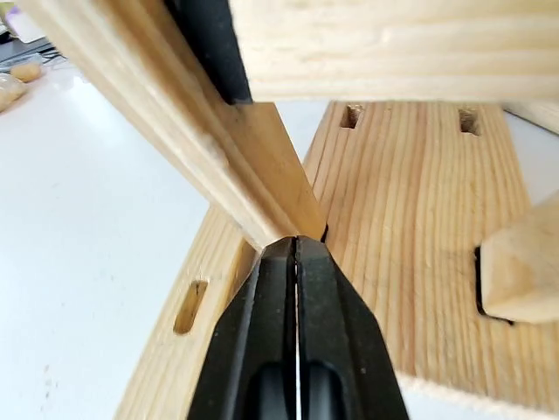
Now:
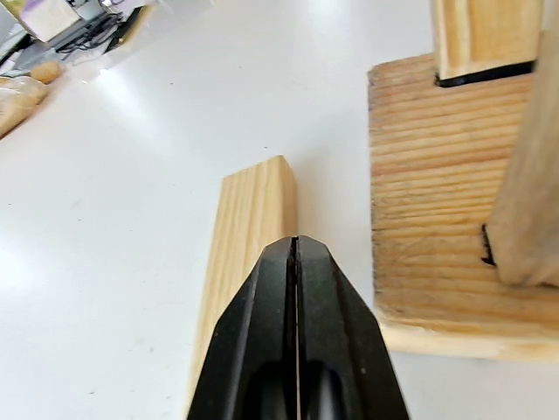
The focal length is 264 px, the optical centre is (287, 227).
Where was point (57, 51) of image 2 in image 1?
[40, 54]
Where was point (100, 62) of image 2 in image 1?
[80, 72]
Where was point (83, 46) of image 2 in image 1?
[61, 56]
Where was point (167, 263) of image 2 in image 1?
[130, 228]
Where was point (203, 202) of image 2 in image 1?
[162, 190]
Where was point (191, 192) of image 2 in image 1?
[154, 183]
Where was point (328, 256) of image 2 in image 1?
on the gripper
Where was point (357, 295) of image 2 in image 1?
on the gripper
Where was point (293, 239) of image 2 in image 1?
on the gripper
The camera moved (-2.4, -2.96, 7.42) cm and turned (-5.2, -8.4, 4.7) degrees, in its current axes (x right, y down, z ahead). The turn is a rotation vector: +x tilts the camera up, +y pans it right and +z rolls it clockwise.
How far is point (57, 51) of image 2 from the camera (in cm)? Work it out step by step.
Same point in image 1: (40, 54)
Lens distortion: too large to triangulate
Estimated depth ≈ 51.7 cm
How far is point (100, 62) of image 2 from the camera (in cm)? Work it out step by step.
Same point in image 1: (80, 72)
Lens distortion: small
Without the rotation = (80, 72) rotated by (5.2, 8.4, -4.7) degrees = (116, 71)
Parallax in x = 116 − 100 = 16 px
Pixels from centre = 116 − 287 = -171 px
Depth = (focal length × move right − pixels from centre × move ahead) / parallax = (264 × (-2.4) − (-171) × 7.42) / 16 = (-633.6 − (-1268.82)) / 16 = 635.22 / 16 = 39.7 cm
